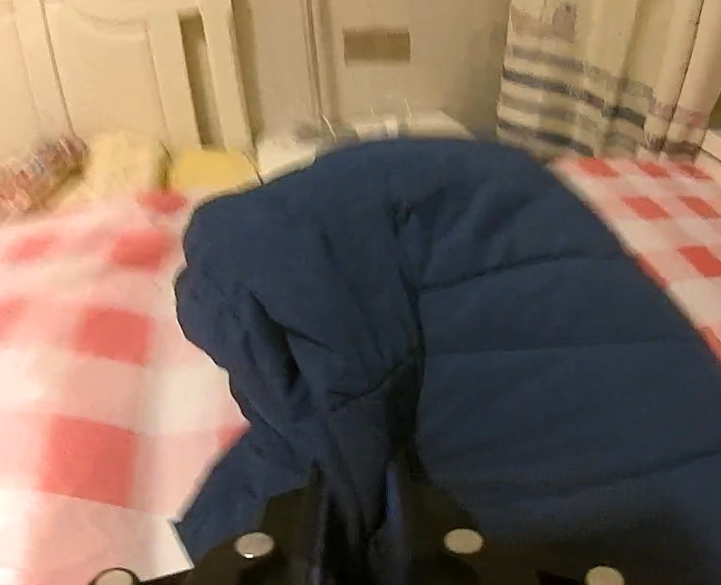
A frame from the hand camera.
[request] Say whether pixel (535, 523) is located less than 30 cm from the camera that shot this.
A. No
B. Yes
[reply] B
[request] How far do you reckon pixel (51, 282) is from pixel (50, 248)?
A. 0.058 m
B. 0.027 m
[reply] A
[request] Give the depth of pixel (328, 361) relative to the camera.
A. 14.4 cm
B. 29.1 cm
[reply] A
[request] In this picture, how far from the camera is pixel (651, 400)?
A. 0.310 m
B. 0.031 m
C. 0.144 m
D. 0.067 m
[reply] C
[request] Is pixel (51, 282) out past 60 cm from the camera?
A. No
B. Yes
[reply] A
